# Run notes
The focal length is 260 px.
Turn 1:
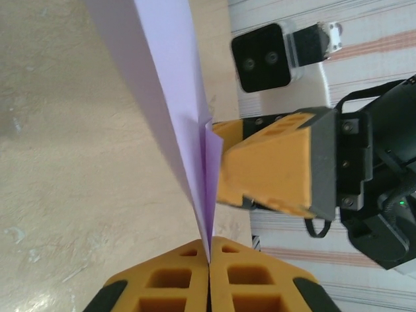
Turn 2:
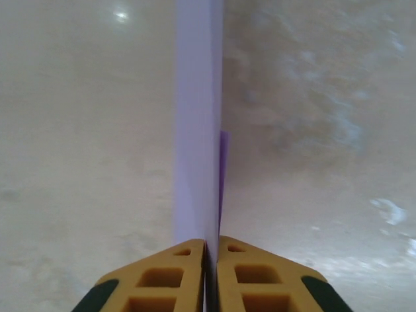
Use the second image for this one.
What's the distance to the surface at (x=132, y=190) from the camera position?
Around 178 mm
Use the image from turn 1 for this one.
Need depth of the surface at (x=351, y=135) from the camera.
Around 150 mm
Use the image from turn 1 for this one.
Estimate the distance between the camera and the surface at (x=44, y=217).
Around 201 mm
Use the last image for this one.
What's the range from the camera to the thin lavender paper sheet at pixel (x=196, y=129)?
Around 156 mm
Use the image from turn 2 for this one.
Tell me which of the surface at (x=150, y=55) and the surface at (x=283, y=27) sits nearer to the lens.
The surface at (x=283, y=27)
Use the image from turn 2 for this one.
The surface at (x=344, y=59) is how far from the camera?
Around 124 mm
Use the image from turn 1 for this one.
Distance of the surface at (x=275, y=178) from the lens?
Around 107 mm
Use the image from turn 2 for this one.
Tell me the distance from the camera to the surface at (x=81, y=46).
Around 175 mm
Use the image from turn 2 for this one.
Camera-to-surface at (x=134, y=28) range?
Around 159 mm
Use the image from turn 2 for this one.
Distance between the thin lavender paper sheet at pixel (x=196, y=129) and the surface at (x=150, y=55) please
Around 55 mm
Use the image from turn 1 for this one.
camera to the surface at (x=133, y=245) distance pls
Around 290 mm
